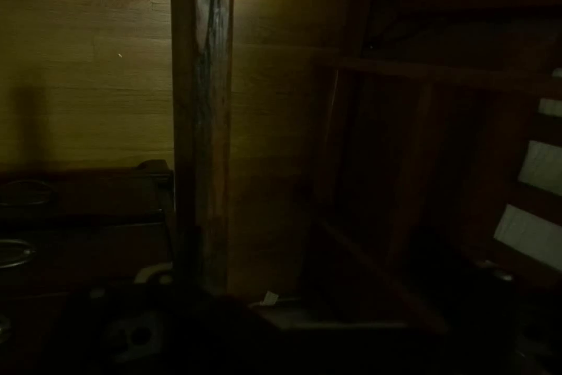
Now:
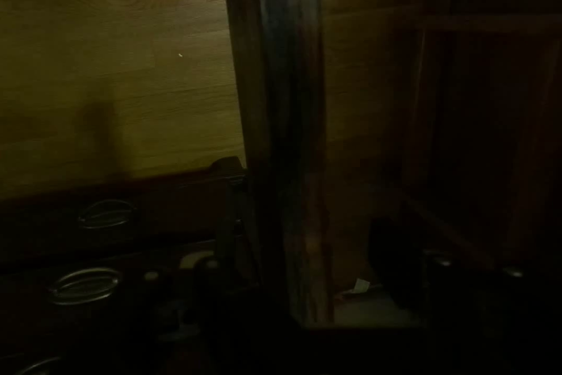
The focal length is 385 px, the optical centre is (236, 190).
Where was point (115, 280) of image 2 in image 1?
[27, 251]
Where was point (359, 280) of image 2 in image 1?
[268, 293]
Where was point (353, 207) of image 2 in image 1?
[269, 222]
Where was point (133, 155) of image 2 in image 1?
[58, 146]
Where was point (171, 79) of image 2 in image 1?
[108, 76]
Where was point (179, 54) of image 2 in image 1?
[119, 54]
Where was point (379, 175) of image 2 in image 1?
[294, 194]
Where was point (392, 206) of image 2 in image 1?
[303, 224]
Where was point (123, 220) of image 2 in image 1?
[41, 201]
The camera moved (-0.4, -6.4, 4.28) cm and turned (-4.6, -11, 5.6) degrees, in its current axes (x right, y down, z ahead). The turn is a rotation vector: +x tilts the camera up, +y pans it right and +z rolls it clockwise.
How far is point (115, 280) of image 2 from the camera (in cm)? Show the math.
Match in image 1: (27, 251)
Lens distortion: small
Corrected for the turn = (27, 251) rotated by (4.6, 11, -5.6) degrees = (121, 231)
Parallax in y = 231 - 280 = -49 px
Pixels from centre = 231 - 190 = 41 px
Depth = (focal length · move down - pixels from centre · move ahead) / parallax = (385 · (-6.4) - 41 · 4.28) / (-49) = (-2464 - 175.48) / (-49) = -2639.48 / (-49) = 53.9 cm
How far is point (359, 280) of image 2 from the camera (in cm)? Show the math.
Match in image 1: (268, 293)
Lens distortion: small
Corrected for the turn = (268, 293) rotated by (4.6, 11, -5.6) degrees = (352, 256)
Parallax in y = 256 - 280 = -24 px
Pixels from centre = 256 - 190 = 66 px
Depth = (focal length · move down - pixels from centre · move ahead) / parallax = (385 · (-6.4) - 66 · 4.28) / (-24) = (-2464 - 282.48) / (-24) = -2746.48 / (-24) = 114.4 cm
